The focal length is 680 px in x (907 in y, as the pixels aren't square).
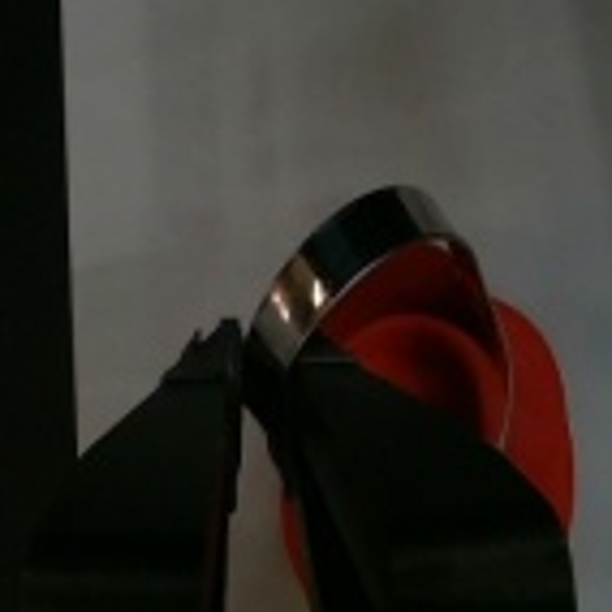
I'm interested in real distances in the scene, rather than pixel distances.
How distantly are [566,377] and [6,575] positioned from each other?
0.594 feet

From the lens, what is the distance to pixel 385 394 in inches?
4.12

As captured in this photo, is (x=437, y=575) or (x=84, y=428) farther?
(x=84, y=428)

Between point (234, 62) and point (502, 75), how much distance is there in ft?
0.274

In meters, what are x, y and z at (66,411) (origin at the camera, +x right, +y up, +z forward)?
(-0.081, -0.027, 0.221)

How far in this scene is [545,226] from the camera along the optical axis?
20.0cm

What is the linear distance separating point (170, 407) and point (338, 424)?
25 mm

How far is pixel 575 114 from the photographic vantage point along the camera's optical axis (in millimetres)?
202

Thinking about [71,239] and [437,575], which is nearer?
[437,575]

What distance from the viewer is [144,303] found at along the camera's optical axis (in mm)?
220

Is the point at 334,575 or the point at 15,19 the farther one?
the point at 15,19

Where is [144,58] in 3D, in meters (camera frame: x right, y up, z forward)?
(-0.057, 0.066, 0.230)

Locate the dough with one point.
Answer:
(484, 428)

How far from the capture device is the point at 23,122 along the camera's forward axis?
23.7 cm

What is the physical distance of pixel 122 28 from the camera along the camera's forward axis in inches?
9.18

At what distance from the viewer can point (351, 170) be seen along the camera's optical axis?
0.212m

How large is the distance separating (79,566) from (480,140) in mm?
166

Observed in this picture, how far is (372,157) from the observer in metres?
0.212
